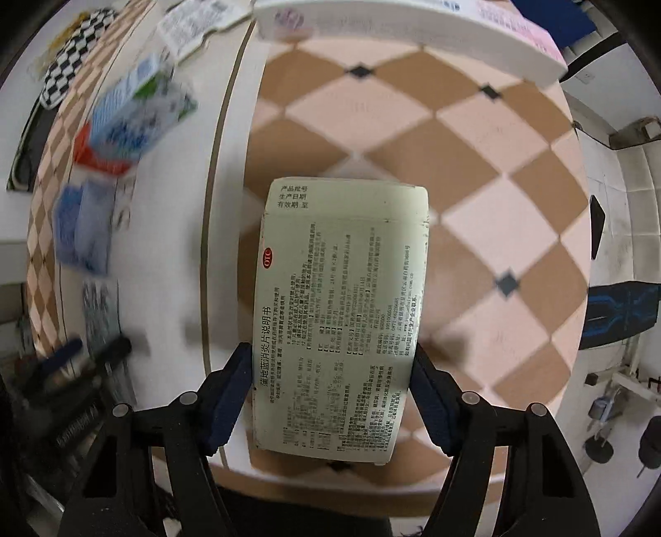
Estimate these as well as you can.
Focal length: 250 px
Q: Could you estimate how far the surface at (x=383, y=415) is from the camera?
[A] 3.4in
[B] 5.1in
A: A
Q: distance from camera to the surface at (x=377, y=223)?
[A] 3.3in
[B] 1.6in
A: A
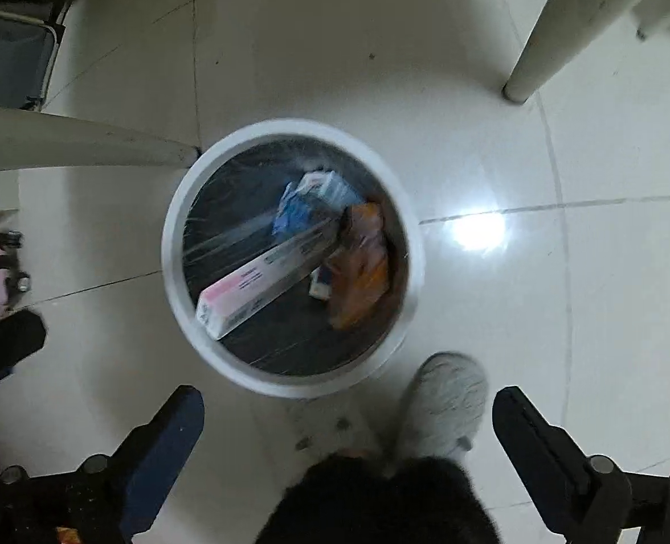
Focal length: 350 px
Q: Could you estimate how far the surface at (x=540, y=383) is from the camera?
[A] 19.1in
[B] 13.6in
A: A
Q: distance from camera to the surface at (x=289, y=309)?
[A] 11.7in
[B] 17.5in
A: B
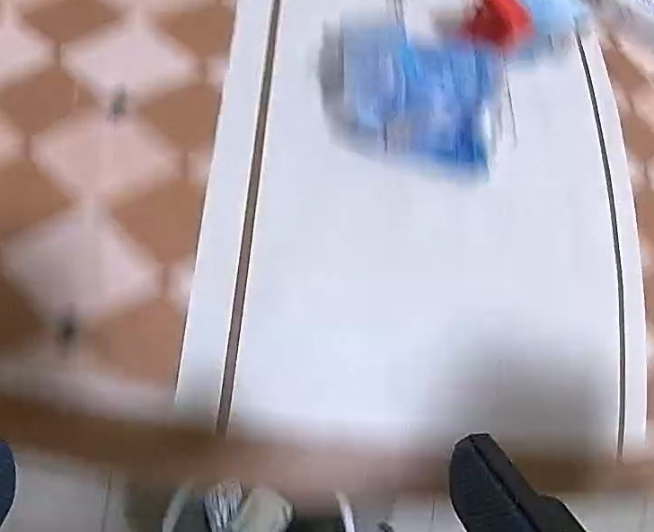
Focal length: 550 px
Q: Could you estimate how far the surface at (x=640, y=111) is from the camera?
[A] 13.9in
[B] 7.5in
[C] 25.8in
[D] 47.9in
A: A
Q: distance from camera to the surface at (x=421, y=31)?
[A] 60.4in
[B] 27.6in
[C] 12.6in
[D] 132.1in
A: C
